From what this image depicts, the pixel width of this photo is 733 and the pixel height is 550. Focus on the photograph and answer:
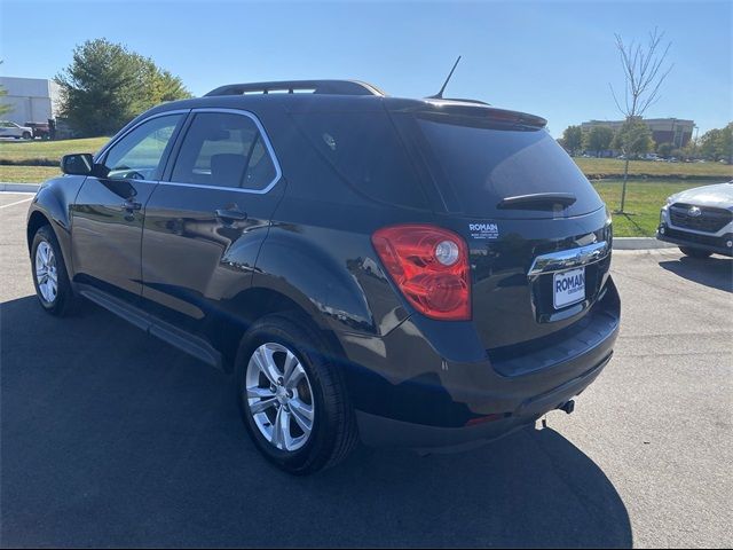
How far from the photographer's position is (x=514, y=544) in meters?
2.37

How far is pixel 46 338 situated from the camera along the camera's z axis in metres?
4.31

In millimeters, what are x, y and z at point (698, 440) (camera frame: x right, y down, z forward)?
(1966, 981, 3324)

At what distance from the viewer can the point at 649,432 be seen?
3.38m

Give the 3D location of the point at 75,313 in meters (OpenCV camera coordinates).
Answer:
(-2.48, 0.33, 4.77)

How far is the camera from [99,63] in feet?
163

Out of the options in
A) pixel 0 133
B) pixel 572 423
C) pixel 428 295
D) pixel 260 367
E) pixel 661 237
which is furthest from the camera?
pixel 0 133

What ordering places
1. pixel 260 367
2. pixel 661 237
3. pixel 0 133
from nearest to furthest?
pixel 260 367
pixel 661 237
pixel 0 133

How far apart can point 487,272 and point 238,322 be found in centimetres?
140

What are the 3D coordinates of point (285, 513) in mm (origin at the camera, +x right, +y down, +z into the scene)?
(-360, 1065, 2500)

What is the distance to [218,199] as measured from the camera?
3.04 meters

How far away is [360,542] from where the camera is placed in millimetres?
2355

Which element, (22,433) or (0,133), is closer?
(22,433)

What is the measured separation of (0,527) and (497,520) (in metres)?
2.11

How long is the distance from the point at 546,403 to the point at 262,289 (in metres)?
1.44

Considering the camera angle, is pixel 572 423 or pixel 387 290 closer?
pixel 387 290

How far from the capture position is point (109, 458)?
282 cm

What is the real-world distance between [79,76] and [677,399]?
2243 inches

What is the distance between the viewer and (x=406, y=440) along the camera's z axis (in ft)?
7.82

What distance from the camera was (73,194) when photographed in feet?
14.3

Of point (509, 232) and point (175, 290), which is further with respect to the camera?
point (175, 290)

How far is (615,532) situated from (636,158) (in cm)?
6177

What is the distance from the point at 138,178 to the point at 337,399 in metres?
2.27
